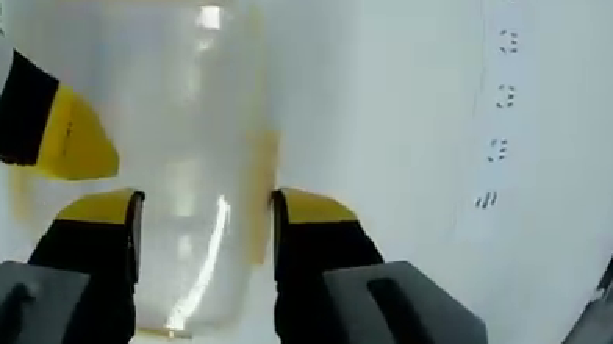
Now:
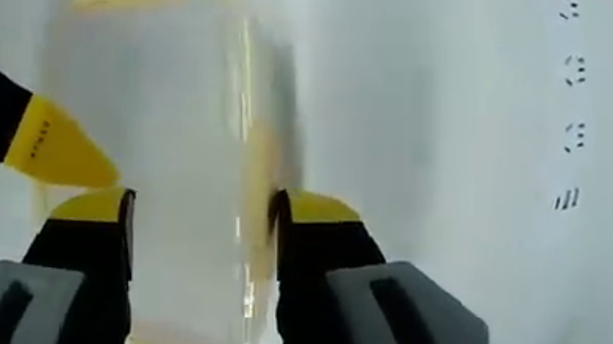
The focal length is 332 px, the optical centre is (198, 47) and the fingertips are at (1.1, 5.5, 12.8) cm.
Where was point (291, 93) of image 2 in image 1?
[274, 90]
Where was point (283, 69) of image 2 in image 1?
[272, 69]
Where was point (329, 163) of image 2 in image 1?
[301, 157]
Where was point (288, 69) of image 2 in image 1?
[273, 68]
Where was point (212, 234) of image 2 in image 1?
[202, 224]
